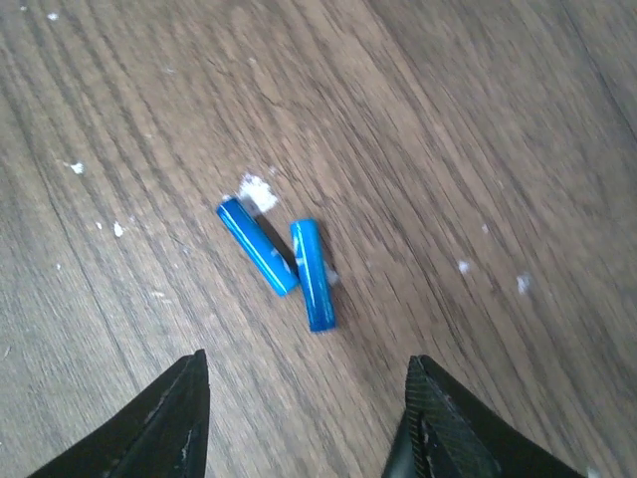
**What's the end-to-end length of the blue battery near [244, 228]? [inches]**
~1.7 inches

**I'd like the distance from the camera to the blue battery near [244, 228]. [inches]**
~5.9 inches

